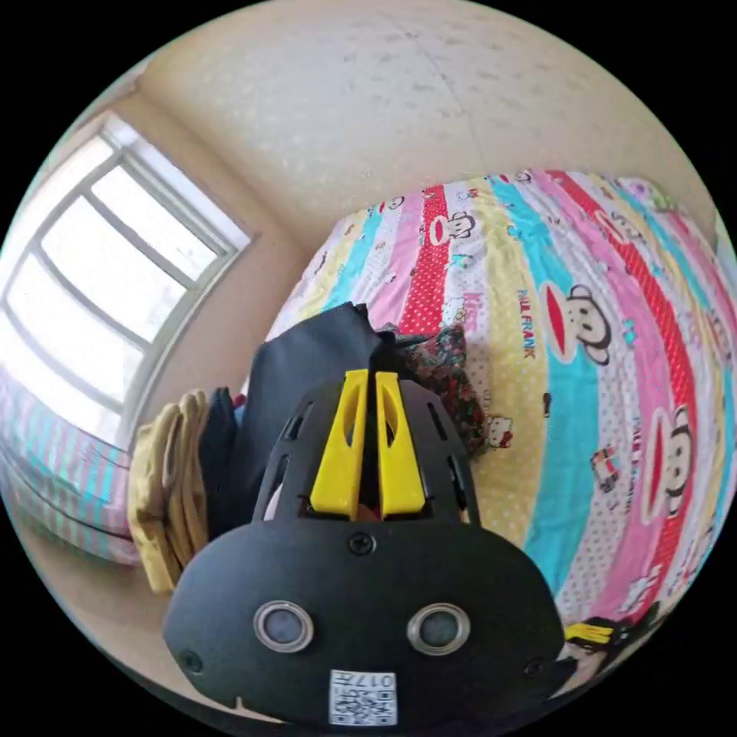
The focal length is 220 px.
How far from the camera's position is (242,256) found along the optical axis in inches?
44.90

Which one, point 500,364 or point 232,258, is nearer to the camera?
point 500,364

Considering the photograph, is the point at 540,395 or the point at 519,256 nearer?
the point at 540,395

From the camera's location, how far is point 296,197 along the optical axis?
1099 mm

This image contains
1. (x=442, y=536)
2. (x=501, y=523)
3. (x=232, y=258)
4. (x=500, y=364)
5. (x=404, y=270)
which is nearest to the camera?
(x=442, y=536)

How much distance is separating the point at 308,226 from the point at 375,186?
579 mm

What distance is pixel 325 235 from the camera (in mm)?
1353

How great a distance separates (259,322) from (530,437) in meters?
1.475

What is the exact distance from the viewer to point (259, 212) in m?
1.166

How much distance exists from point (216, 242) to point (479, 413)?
173.3 centimetres

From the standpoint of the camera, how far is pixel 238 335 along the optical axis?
1181 millimetres

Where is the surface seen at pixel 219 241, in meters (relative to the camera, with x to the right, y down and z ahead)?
(-1.013, -0.906, 1.081)

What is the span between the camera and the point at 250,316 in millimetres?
1235

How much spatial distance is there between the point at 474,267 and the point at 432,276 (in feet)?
0.426

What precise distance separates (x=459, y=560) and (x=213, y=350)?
1.400 metres

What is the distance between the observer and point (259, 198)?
110.4 cm

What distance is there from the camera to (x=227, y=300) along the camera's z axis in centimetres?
110.3

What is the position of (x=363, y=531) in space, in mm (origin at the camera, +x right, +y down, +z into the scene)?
(-2, 41, 49)

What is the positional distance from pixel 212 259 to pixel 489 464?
5.864 ft

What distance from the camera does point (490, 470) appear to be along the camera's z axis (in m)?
0.334

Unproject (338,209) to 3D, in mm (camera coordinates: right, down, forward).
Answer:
(-207, -1077, 1150)

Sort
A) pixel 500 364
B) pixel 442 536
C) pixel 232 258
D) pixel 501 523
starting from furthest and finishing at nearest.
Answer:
pixel 232 258
pixel 500 364
pixel 501 523
pixel 442 536

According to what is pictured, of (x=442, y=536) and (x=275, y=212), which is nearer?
(x=442, y=536)
